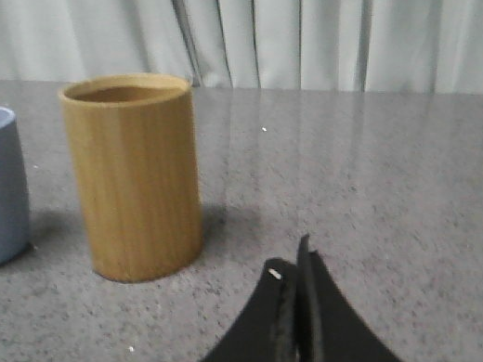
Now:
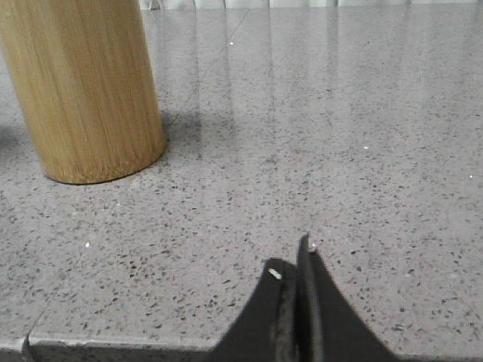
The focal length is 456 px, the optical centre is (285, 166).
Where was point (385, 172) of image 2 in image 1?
[404, 287]
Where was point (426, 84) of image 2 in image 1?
[445, 187]
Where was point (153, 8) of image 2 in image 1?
[193, 85]
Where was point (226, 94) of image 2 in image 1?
[258, 187]
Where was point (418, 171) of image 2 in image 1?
[434, 288]
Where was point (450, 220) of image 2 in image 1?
[463, 347]
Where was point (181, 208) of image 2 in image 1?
[215, 314]
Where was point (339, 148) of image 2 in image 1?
[361, 256]
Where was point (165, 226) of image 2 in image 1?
[201, 332]
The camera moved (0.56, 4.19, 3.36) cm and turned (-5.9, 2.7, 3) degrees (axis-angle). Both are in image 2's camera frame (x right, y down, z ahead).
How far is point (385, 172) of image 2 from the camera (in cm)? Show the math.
In image 1: (404, 287)
Lens distortion: small
Without the rotation = (404, 287) rotated by (5.9, -2.7, -3) degrees = (384, 231)
Shift in y = 231 - 172 = 59 px
Pixels from centre = 231 - 166 = 65 px
Depth = (focal length * move down - pixels from centre * move ahead) / shift = (456 * 4.19 - 65 * 3.36) / 59 = (1910.64 - 218.4) / 59 = 1692.24 / 59 = 28.7 cm
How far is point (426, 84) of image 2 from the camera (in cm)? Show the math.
In image 1: (445, 187)
Lens distortion: small
Without the rotation = (445, 187) rotated by (5.9, -2.7, -3) degrees = (421, 132)
Shift in y = 132 - 84 = 48 px
Pixels from centre = 132 - 166 = -34 px
Depth = (focal length * move down - pixels from centre * move ahead) / shift = (456 * 4.19 - (-34) * 3.36) / 48 = (1910.64 - (-114.24)) / 48 = 2024.88 / 48 = 42.2 cm
